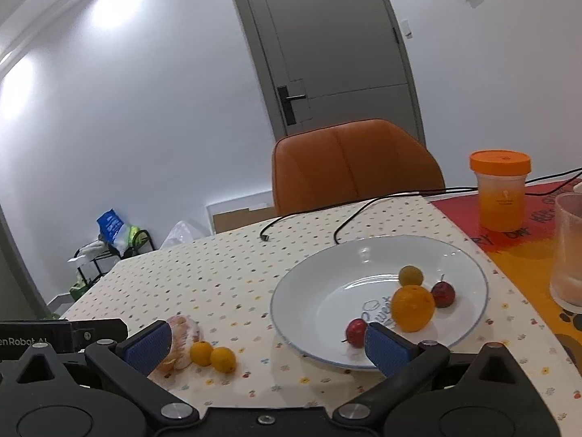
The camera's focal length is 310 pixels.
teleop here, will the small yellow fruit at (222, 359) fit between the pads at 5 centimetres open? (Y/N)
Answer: Y
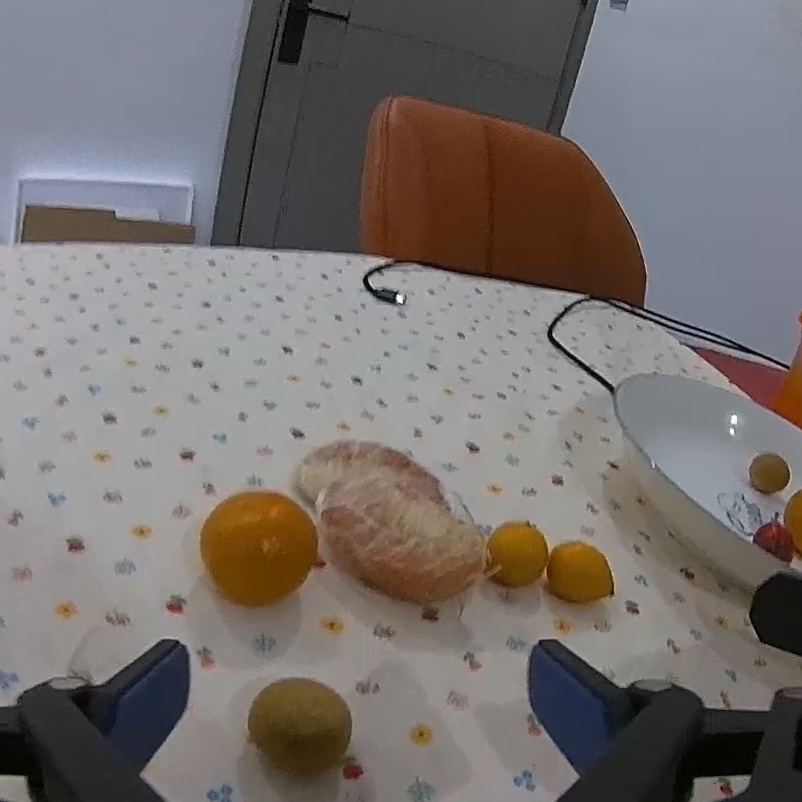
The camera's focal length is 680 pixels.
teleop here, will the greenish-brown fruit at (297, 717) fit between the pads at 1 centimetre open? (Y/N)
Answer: N
